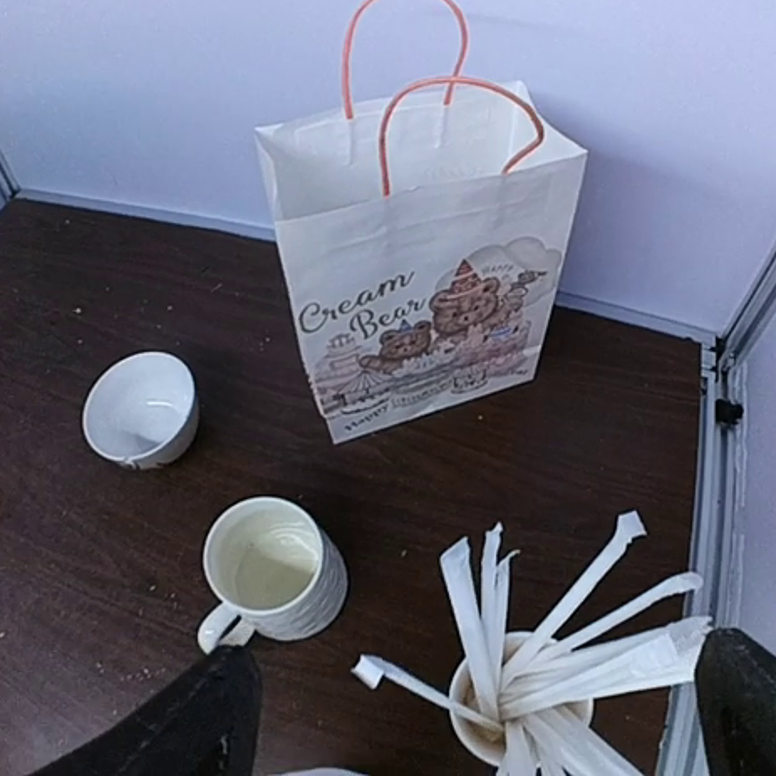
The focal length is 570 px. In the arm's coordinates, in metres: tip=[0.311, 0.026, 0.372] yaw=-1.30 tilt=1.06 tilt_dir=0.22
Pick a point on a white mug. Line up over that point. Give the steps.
White mug: at (274, 567)
Spot straight below the gripper: (446, 724)
Gap right in the image ≈ -0.146 m
Gap up in the image ≈ 0.122 m
Image right, in the arm's axes = (cos(yaw), sin(yaw)) = (cos(-1.30), sin(-1.30)) = (0.267, -0.964)
Image up, in the arm's axes = (-sin(yaw), cos(yaw)) = (0.964, 0.267)
Move = gap right × image right + gap up × image up = -0.146 × (0.267, -0.964) + 0.122 × (0.964, 0.267) = (0.079, 0.173) m
Target = tip + move = (0.311, 0.026) + (0.079, 0.173) = (0.390, 0.199) m
Length of the move = √(0.079² + 0.173²) = 0.190 m
Lined up to begin with (within 0.02 m)? 0.190 ≥ 0.02, so no
